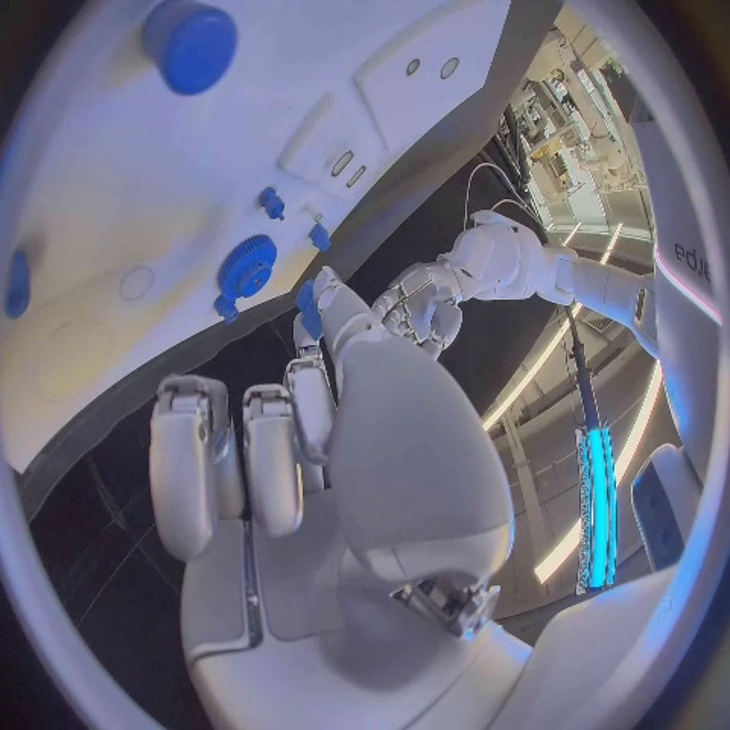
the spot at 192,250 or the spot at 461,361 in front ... spot at 192,250
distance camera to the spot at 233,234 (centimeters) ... 12.9
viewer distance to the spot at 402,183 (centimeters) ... 29.9
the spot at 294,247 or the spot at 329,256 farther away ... spot at 329,256
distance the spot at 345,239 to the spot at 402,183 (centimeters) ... 13.1
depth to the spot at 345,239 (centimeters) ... 35.5
